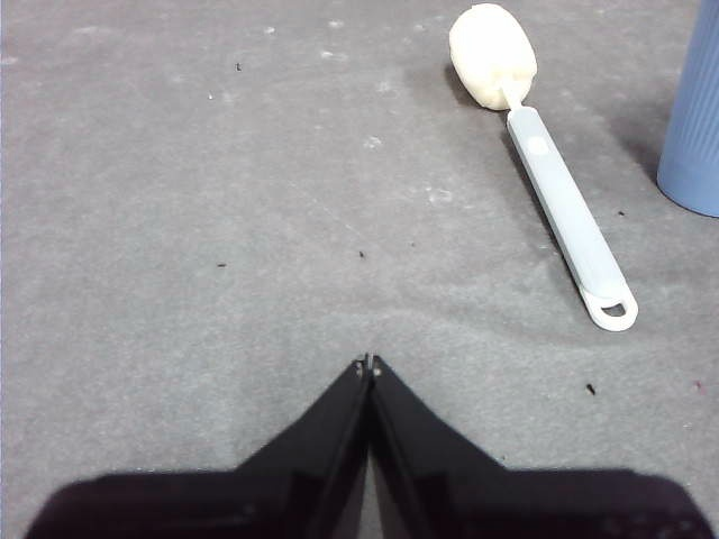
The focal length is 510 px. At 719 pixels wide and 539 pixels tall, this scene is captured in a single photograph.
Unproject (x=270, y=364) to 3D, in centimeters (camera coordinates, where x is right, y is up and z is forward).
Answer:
(-4.2, -4.0, 21.7)

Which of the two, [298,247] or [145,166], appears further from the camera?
[145,166]

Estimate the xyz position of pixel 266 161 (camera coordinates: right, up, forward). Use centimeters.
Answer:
(-6.5, 7.1, 32.9)

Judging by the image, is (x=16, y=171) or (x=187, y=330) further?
(x=16, y=171)

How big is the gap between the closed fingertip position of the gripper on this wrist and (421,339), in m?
0.094

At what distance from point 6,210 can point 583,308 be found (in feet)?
1.053

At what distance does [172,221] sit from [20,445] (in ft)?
0.441

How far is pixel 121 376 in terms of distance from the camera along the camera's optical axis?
0.215 metres

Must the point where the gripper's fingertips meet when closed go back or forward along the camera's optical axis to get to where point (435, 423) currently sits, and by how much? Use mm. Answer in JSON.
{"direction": "back", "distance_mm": 39}

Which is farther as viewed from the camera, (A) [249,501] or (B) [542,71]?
(B) [542,71]

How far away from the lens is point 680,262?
0.835ft

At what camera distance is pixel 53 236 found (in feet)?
0.921

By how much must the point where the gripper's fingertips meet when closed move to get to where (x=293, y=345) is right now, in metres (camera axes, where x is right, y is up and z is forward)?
(-0.033, -0.006, 0.091)

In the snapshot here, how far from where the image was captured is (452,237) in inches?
10.70

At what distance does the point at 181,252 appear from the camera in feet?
0.883

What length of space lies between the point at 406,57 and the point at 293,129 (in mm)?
145

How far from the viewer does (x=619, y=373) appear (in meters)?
0.210

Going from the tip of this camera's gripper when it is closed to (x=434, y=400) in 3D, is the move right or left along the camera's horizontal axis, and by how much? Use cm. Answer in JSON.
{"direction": "right", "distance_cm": 2.6}

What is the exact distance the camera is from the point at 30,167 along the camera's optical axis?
330mm

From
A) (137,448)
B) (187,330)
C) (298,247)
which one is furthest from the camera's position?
(298,247)

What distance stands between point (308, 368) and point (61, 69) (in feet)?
1.282

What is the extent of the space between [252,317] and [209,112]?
207mm

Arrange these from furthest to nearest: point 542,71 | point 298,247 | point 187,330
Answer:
point 542,71 → point 298,247 → point 187,330

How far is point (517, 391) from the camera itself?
205 mm

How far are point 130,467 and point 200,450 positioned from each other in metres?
0.025

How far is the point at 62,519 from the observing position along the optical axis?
0.052 meters

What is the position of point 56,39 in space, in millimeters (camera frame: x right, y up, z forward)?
(-298, 221, 489)
